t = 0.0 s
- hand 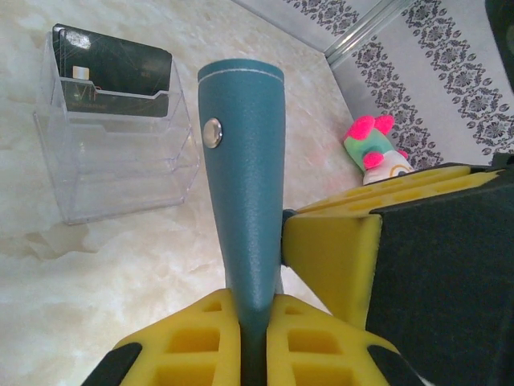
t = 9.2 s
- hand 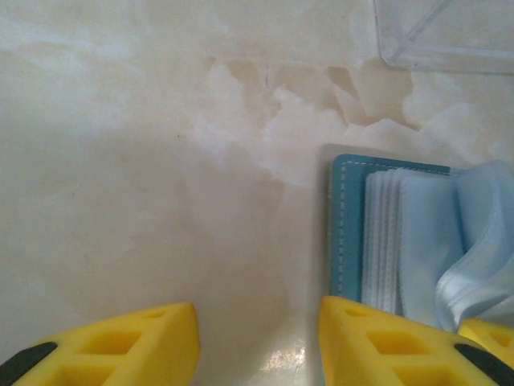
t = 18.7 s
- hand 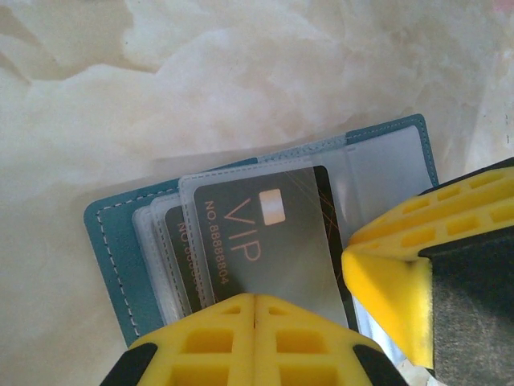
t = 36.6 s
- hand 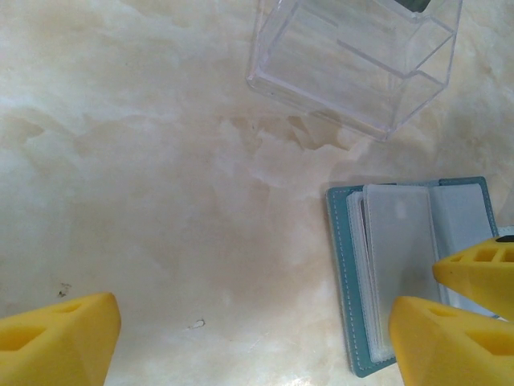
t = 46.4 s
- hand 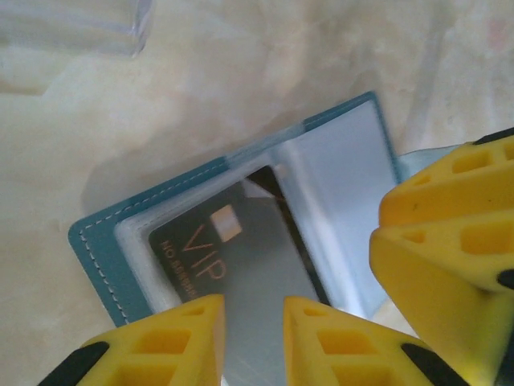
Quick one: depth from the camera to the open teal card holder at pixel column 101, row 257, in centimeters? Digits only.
10

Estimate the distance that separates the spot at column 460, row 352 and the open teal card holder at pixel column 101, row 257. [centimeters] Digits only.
9

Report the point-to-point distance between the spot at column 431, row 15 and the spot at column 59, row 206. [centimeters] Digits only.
26

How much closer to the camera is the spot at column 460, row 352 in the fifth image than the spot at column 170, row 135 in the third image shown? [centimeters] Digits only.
4

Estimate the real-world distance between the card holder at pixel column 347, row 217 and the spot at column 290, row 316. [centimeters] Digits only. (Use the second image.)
4

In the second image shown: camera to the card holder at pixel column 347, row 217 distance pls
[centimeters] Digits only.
10

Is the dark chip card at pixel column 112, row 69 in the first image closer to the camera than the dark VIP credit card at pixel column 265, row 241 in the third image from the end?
no

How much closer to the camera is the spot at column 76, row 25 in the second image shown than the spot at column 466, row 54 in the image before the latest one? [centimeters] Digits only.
20

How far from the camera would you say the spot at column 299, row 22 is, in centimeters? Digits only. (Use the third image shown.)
13

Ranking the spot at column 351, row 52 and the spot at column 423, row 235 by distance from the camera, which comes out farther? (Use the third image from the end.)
spot at column 351, row 52

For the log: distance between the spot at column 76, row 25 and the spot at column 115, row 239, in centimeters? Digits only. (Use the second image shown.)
6

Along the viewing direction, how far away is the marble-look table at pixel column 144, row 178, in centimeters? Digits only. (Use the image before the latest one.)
14

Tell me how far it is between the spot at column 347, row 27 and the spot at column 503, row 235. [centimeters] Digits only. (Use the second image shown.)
9

